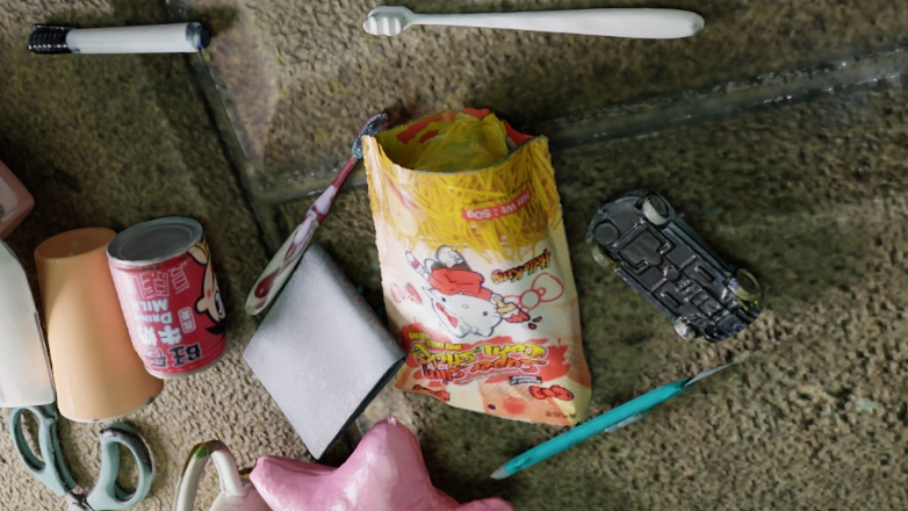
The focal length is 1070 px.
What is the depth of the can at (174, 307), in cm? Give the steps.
Opposite edges: (148, 220), (191, 373)
Physical size across the view ~ 10.7 cm
Size in pixels = sqrt((191 - 148)**2 + (373 - 220)**2) = 159 px
Depth = focal length * physical size / size in pixels = 1070 * 10.7 / 159 = 72.0 cm
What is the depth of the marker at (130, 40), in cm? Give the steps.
Opposite edges: (28, 39), (211, 37)
Physical size across the view ~ 11.5 cm
Size in pixels = sqrt((211 - 28)**2 + (39 - 37)**2) = 183 px
Depth = focal length * physical size / size in pixels = 1070 * 11.5 / 183 = 67.2 cm
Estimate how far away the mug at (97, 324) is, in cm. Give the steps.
Opposite edges: (83, 228), (115, 420)
Physical size across the view ~ 13.8 cm
Size in pixels = sqrt((115 - 83)**2 + (420 - 228)**2) = 195 px
Depth = focal length * physical size / size in pixels = 1070 * 13.8 / 195 = 75.7 cm
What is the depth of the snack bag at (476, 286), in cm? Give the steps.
Opposite edges: (457, 110), (502, 418)
Physical size across the view ~ 18.6 cm
Size in pixels = sqrt((502 - 457)**2 + (418 - 110)**2) = 311 px
Depth = focal length * physical size / size in pixels = 1070 * 18.6 / 311 = 64.0 cm
